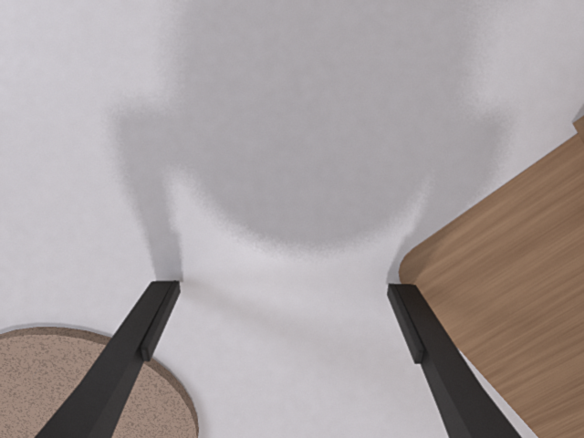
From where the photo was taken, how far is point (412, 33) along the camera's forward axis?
9.4 centimetres

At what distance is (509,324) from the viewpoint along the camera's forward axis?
0.130 metres

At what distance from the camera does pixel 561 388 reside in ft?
0.468

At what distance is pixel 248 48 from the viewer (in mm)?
95

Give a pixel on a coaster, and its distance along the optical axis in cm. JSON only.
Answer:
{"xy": [60, 367], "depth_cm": 13.1}

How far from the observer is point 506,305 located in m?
0.127

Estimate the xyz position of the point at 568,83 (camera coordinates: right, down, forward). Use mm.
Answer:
(72, -36, 99)

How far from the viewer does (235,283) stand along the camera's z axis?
0.123 metres

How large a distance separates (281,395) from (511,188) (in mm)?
107

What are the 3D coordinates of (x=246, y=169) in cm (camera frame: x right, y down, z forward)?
(-1.3, -1.4, 10.7)

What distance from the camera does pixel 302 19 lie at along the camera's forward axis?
3.63 inches

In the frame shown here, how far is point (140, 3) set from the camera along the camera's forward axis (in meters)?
0.090
